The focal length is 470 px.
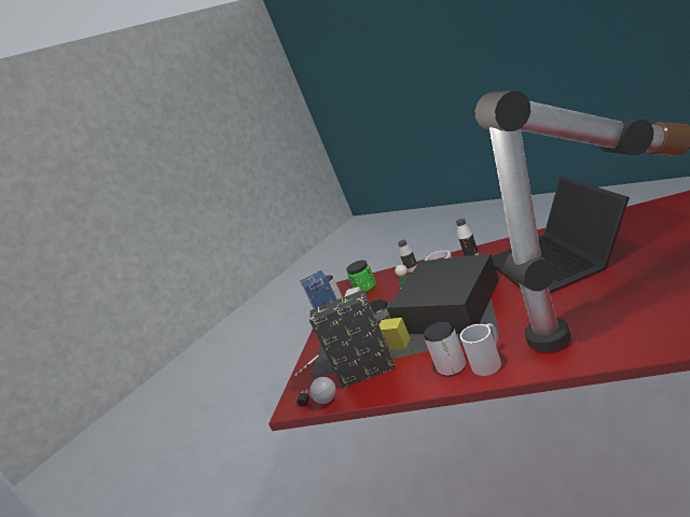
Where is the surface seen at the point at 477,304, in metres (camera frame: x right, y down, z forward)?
(0.353, 0.122, 1.268)

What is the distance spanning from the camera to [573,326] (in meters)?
1.115

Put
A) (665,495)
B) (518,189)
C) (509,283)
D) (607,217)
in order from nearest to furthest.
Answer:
(518,189), (607,217), (509,283), (665,495)

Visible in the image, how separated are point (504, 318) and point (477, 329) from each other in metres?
0.177

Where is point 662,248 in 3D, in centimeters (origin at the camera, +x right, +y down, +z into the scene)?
(83.6, -2.7, 125.0)

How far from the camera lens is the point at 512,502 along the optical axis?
5.701 ft

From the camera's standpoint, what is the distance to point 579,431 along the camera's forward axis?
1.891 metres

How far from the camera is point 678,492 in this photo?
1548mm

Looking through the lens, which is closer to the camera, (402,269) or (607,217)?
(607,217)

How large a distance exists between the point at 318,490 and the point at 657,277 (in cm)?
165.7

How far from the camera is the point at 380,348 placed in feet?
3.971

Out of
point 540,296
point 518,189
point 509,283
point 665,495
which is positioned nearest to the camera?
point 518,189

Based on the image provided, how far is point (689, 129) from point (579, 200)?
391 mm

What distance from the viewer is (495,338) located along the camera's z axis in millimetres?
1130

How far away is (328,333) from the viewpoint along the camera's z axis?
3.889ft

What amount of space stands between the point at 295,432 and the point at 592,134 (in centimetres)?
213.2

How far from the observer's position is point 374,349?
3.972 ft

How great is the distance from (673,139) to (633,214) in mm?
509

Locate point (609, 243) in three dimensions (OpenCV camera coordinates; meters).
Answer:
(0.694, -0.038, 1.244)

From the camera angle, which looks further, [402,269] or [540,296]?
[402,269]

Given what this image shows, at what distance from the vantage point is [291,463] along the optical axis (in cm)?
236.0

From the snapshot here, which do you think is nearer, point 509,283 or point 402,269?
point 509,283

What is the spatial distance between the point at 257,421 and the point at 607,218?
7.266 feet
